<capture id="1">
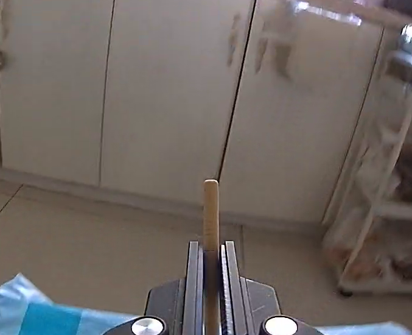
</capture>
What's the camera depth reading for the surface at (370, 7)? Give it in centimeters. 88.7 centimeters
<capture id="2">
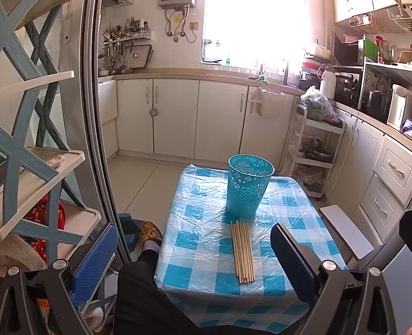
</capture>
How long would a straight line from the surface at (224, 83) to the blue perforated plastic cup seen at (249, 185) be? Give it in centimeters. 108.9 centimeters
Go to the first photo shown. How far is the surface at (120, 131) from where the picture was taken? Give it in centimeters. 109.8 centimeters
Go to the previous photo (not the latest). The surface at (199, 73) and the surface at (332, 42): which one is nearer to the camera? the surface at (332, 42)
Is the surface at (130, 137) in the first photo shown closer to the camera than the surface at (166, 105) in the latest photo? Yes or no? yes
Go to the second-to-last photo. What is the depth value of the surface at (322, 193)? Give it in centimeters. 114.8 centimeters
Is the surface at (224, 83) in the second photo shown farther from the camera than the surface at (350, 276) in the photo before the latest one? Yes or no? yes
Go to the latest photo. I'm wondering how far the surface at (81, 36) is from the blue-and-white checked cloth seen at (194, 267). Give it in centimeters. 62.4 centimeters
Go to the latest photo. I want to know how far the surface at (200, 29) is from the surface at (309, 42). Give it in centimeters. 117.9 centimeters
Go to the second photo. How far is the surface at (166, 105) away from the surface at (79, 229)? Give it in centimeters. 132.3 centimeters
